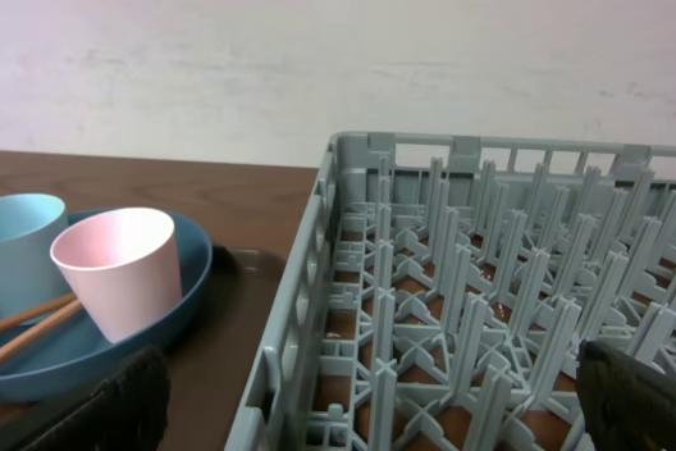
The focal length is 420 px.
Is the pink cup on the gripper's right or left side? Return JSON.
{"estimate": "left"}

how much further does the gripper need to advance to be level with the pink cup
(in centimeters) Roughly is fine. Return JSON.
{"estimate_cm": 20}

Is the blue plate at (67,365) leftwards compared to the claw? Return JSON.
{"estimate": true}

